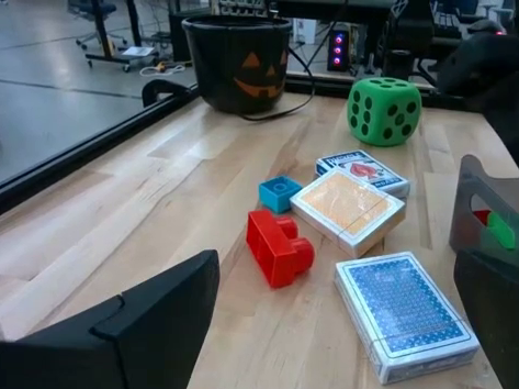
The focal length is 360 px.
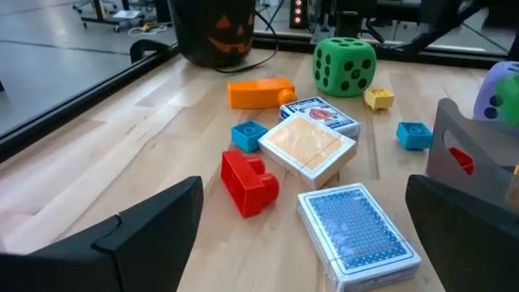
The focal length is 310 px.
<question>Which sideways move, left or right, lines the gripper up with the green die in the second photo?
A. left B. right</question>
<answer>B. right</answer>
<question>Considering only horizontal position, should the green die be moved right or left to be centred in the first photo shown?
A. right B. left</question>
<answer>B. left</answer>
